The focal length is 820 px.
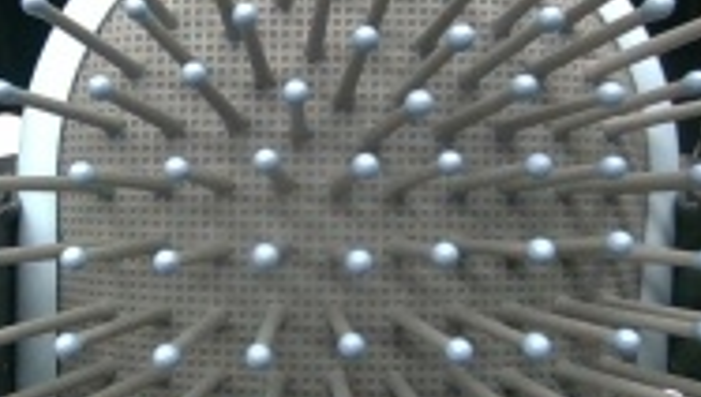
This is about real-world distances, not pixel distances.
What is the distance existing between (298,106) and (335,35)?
0.012 metres

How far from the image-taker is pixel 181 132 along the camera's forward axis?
0.089 m

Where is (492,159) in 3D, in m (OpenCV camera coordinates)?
(0.016, -0.004, 0.092)

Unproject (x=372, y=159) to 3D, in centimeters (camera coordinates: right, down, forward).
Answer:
(0.2, -0.4, 9.0)

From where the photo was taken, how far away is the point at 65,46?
90 mm

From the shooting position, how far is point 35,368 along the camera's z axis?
87mm

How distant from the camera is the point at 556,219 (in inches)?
3.65

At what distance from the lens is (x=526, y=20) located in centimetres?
9.2

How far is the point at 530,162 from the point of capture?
0.083 m

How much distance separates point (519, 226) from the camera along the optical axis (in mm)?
92

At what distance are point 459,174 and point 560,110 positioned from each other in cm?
1.2

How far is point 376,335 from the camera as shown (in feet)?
0.294

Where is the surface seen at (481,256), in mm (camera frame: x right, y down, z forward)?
(14, 6, 90)

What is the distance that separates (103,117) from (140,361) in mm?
27

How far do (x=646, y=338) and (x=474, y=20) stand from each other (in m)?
0.040

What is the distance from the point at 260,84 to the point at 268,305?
2.4 centimetres

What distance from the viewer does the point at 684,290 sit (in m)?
0.096
